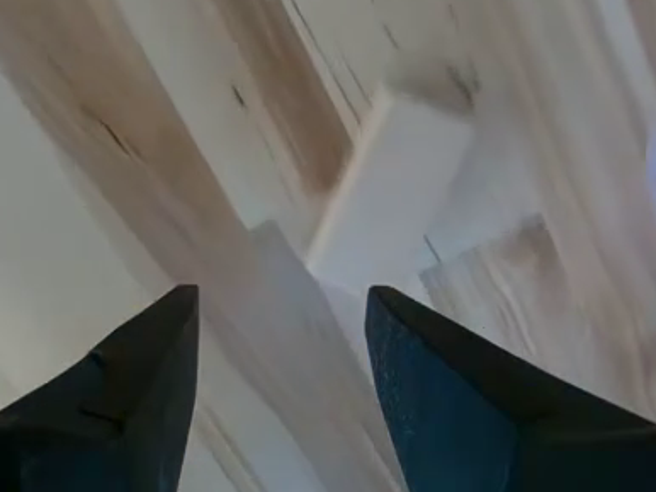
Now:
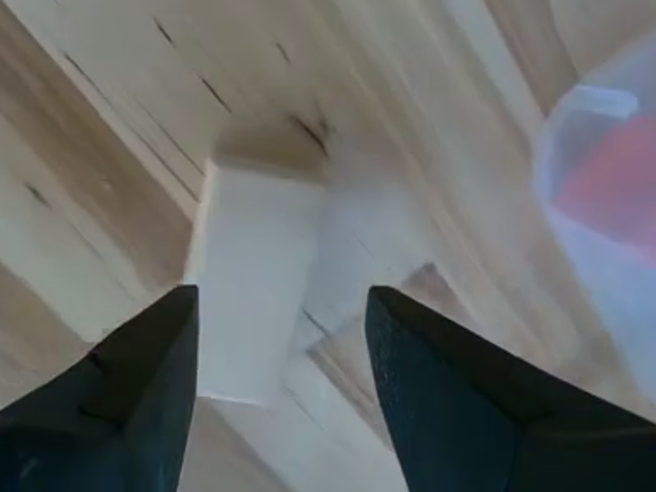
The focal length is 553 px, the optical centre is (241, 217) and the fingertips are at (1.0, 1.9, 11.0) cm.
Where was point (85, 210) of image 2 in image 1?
[271, 115]
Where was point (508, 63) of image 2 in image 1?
[639, 52]
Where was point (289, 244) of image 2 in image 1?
[429, 172]
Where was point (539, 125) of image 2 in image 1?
out of view
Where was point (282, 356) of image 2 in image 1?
[402, 273]
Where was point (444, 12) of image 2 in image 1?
[590, 2]
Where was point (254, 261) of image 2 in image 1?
[397, 181]
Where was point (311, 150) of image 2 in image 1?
[460, 99]
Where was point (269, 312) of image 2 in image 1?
[401, 226]
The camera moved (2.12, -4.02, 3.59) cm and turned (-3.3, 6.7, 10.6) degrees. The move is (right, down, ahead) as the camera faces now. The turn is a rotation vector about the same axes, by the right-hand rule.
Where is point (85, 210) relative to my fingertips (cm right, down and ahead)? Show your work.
Same point in image 1: (271, 115)
Lens distortion: small
Without the rotation = (271, 115) rotated by (3.3, -6.7, -10.6) degrees = (184, 84)
Parallax in y = 84 - 210 = -126 px
Pixels from centre = 84 - 217 = -133 px
Depth = (focal length * move down - pixels from centre * move ahead) / parallax = (553 * (-4.02) - (-133) * 3.59) / (-126) = (-2223.06 - (-477.47)) / (-126) = -1745.59 / (-126) = 13.9 cm
Right of the camera = (x - centre x) * depth / focal length = (85 - 241) * 13.9 / 553 = -3.9 cm
Down from the camera = (y - centre y) * depth / focal length = (210 - 217) * 13.9 / 553 = -0.2 cm
From the fingertips = (right, down, depth) - fingertips = (-3.9, -0.2, 13.9) - (1.0, 1.9, 11.0) = (-4.9, -2.1, 2.9) cm
Would the fingertips close on that exact spot? no
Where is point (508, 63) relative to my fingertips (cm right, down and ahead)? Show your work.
Same point in image 1: (639, 52)
Lens distortion: small
Without the rotation = (639, 52) rotated by (3.3, -6.7, -10.6) degrees = (519, -32)
Parallax in y = -32 - 63 = -95 px
Pixels from centre = -32 - 217 = -249 px
Depth = (focal length * move down - pixels from centre * move ahead) / parallax = (553 * (-4.02) - (-249) * 3.59) / (-95) = (-2223.06 - (-893.91)) / (-95) = -1329.15 / (-95) = 14.0 cm
Right of the camera = (x - centre x) * depth / focal length = (508 - 241) * 14.0 / 553 = 6.8 cm
Down from the camera = (y - centre y) * depth / focal length = (63 - 217) * 14.0 / 553 = -3.9 cm
From the fingertips = (right, down, depth) - fingertips = (6.8, -3.9, 14.0) - (1.0, 1.9, 11.0) = (5.8, -5.8, 3.0) cm
Would the fingertips close on that exact spot? no
